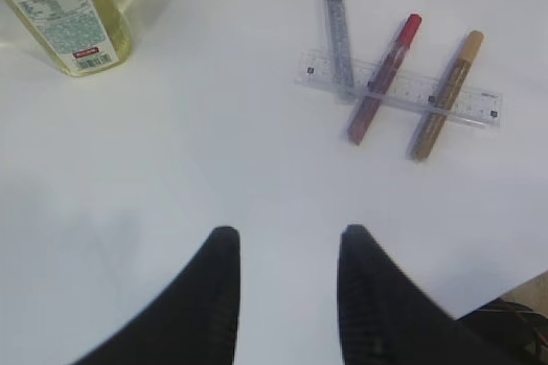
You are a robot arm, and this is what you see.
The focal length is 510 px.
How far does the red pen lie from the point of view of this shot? around 424 mm
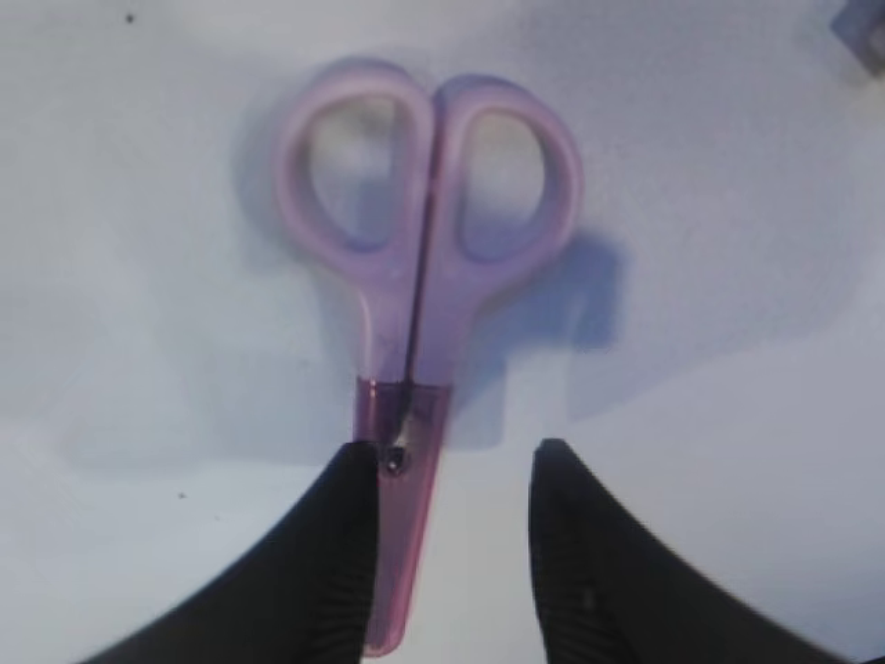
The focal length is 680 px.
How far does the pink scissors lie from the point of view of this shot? around 124 mm
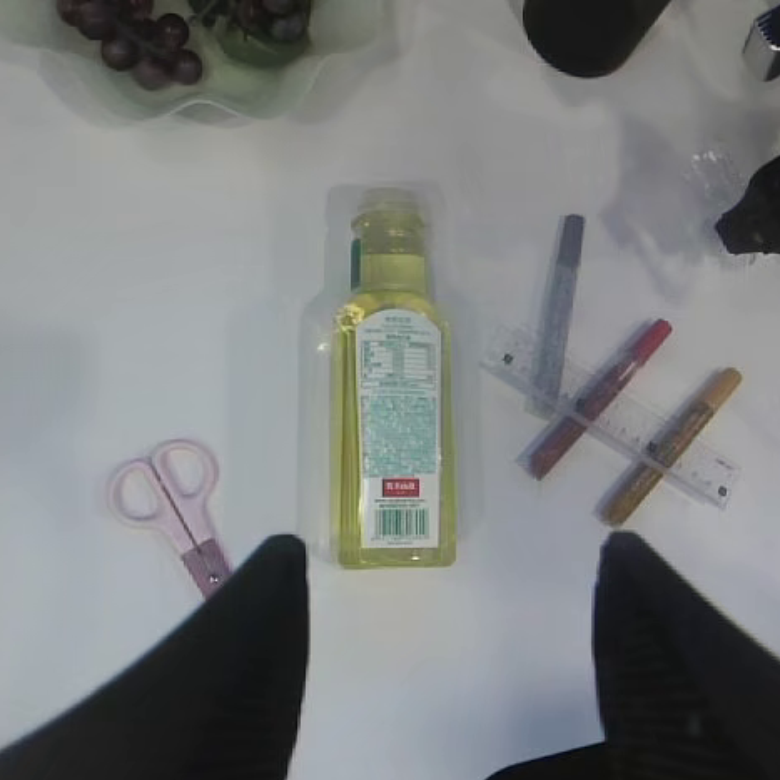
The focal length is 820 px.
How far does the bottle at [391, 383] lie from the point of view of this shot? around 404 mm
